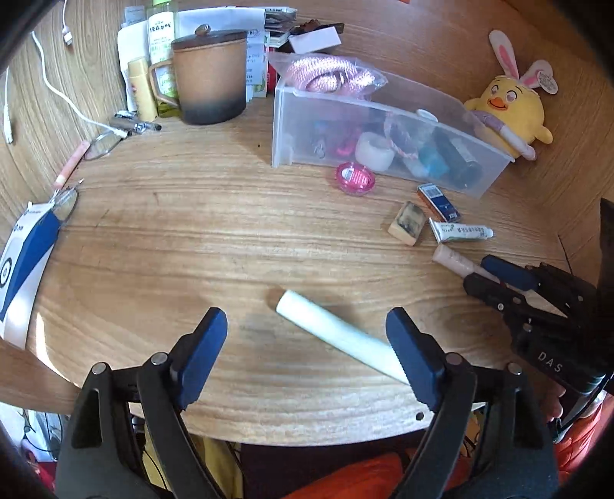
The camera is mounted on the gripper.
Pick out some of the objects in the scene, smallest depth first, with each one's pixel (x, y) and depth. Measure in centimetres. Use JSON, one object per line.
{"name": "white cylindrical stick", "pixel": [378, 354], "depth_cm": 11.9}
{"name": "clear plastic bin", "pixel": [441, 143], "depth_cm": 17.5}
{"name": "brown ceramic mug", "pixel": [209, 67], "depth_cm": 17.5}
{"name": "used eraser", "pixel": [410, 221], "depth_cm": 17.6}
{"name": "white ointment tube", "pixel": [443, 232], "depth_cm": 17.8}
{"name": "white ointment tube", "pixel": [373, 151], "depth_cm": 19.3}
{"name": "pink round container", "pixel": [354, 178], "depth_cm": 19.5}
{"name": "used eraser", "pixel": [444, 211], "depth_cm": 19.7}

